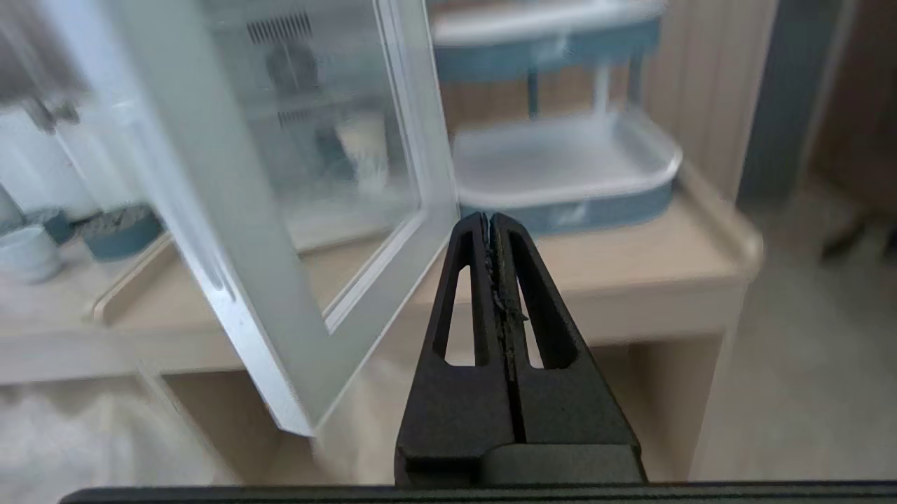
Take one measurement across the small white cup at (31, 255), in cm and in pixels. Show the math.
Actual size ≈ 9.6 cm
Edges: (31, 226), (31, 283)
Size in the image = 283 − 226 = 57 px
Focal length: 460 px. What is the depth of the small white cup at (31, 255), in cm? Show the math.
Distance = focal length × actual size ÷ size in the image = 460 × 9.6 ÷ 57 = 77.5 cm
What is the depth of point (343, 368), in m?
0.425
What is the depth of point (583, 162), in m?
0.806
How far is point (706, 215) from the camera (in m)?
0.590
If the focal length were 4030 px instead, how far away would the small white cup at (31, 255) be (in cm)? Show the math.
Distance = focal length × actual size ÷ size in the image = 4030 × 9.6 ÷ 57 = 678.7 cm
